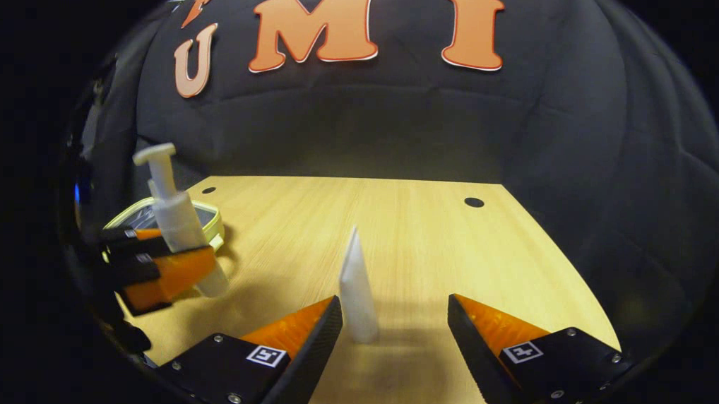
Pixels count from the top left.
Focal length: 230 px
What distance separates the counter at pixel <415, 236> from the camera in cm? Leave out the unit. 42.5
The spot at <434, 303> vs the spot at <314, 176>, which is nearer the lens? spot at <434, 303>
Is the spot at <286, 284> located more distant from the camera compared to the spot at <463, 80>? No
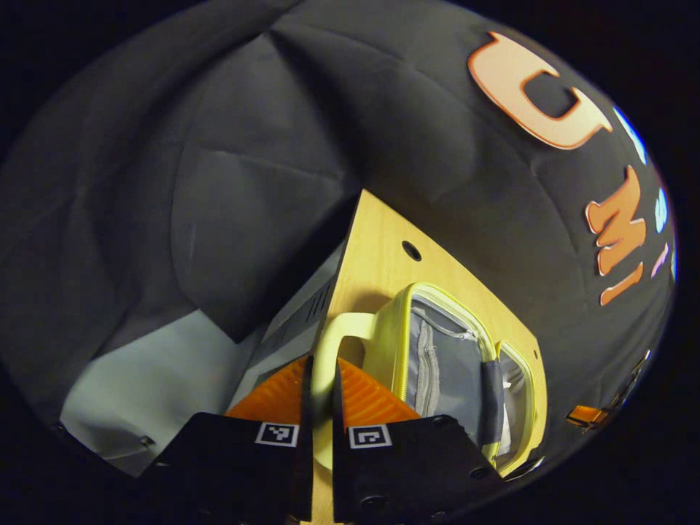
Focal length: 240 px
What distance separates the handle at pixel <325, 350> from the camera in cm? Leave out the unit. 13.2
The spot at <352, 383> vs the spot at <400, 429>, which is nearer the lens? spot at <400, 429>
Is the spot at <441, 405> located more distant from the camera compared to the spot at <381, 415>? Yes
